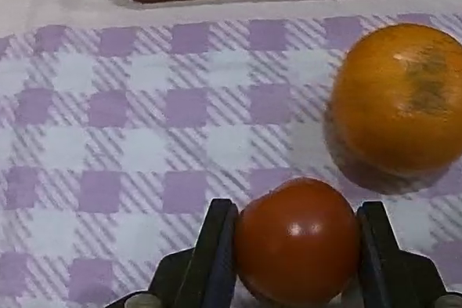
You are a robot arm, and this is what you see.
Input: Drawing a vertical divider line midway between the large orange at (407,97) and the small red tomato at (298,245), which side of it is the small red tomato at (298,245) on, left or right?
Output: Left.
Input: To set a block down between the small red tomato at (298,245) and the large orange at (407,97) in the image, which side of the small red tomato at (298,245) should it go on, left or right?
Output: Right.
